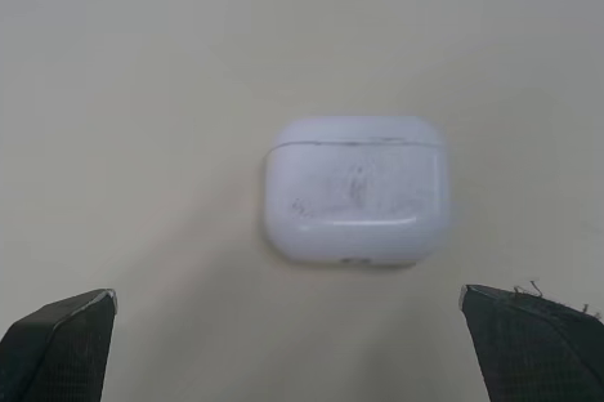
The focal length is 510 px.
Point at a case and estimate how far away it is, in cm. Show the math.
Position in the image: (357, 190)
Endpoints: (263, 191), (450, 191)
Span in pixels = 450 - 263 = 187 px
Physical span ≈ 4.7 cm
Depth = focal length × physical span / span in pixels = 510 × 4.7 / 187 = 12.8 cm
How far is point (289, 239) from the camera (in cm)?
12.7
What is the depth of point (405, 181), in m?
0.124
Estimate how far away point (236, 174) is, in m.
0.153
